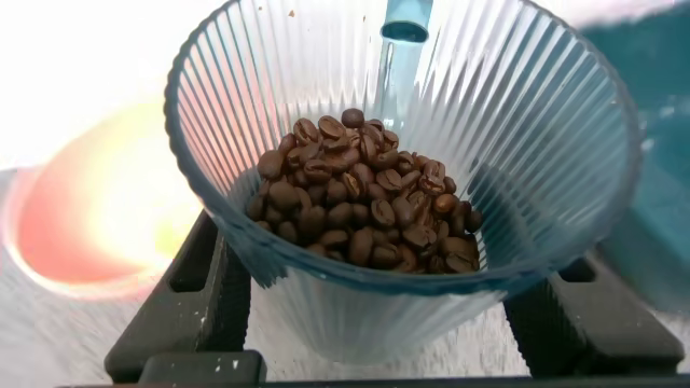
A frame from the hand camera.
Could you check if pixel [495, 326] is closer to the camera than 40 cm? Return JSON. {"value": true}
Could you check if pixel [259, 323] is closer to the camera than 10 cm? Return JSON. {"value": false}
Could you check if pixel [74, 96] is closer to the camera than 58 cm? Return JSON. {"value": true}
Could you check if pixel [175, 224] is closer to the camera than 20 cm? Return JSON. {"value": false}
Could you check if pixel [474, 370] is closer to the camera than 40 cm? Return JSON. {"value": true}
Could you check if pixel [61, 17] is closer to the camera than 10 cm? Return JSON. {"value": false}
